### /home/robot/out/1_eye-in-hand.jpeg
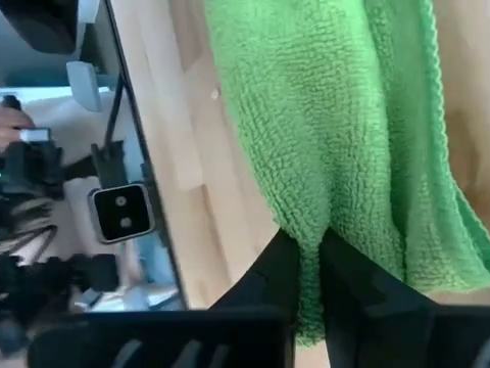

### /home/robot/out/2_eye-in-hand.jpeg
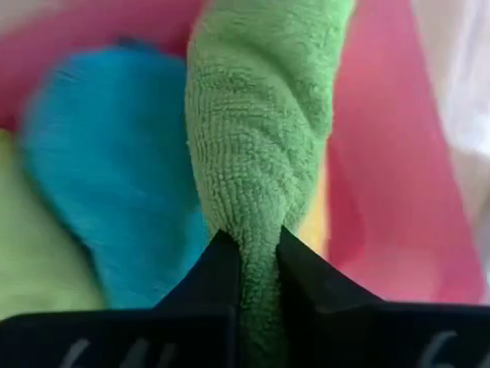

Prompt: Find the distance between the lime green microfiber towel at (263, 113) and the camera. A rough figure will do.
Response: About 11cm.

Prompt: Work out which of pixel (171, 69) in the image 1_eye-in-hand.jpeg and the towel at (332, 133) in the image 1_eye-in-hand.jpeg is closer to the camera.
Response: The towel at (332, 133) in the image 1_eye-in-hand.jpeg.

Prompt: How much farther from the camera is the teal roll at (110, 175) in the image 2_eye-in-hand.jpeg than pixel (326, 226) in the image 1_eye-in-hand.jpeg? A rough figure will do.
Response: 3cm.

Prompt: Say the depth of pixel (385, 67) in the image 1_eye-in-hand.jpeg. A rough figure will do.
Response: About 10cm.

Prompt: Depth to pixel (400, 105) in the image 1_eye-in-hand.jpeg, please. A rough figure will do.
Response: About 9cm.

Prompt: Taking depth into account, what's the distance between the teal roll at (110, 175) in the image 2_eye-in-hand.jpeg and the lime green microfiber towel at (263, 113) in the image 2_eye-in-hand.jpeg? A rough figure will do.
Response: About 7cm.

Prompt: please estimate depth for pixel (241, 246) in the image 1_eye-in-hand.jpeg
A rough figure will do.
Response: About 20cm.

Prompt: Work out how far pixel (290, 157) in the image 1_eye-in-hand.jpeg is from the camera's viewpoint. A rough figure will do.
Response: About 10cm.

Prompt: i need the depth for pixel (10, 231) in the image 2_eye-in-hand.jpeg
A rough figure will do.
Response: About 13cm.

